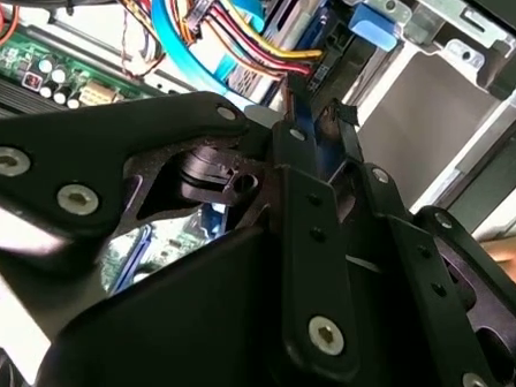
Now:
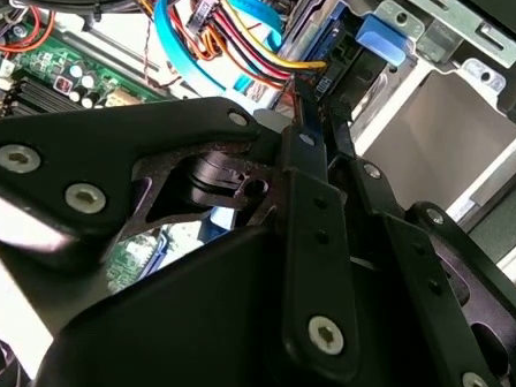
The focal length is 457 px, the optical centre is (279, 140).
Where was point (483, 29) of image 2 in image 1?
[466, 13]
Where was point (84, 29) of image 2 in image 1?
[50, 22]
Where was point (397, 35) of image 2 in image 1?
[387, 21]
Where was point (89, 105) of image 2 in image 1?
[62, 100]
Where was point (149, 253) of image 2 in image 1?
[132, 243]
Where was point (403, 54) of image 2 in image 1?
[395, 40]
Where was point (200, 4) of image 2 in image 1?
[200, 0]
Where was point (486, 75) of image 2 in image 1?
[467, 54]
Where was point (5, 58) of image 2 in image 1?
out of view
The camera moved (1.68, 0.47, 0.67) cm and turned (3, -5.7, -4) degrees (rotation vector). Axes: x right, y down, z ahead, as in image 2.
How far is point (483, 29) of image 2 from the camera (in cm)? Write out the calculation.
Same point in image 1: (466, 13)
Lens distortion: small
Without the rotation = (466, 13) rotated by (-3, 5.7, 4) degrees = (527, 48)
Parallax in x = 527 - 483 = 44 px
Pixels from centre = 527 - 279 = 248 px
Depth = (focal length × move right - pixels from centre × move ahead) / parallax = (457 × 1.68 - 248 × 0.67) / 44 = (767.76 - 166.16) / 44 = 601.6 / 44 = 13.7 cm
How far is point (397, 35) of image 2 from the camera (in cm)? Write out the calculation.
Same point in image 1: (387, 21)
Lens distortion: small
Without the rotation = (387, 21) rotated by (-3, 5.7, 4) degrees = (442, 53)
Parallax in x = 442 - 397 = 45 px
Pixels from centre = 442 - 279 = 163 px
Depth = (focal length × move right - pixels from centre × move ahead) / parallax = (457 × 1.68 - 163 × 0.67) / 45 = (767.76 - 109.21) / 45 = 658.55 / 45 = 14.6 cm
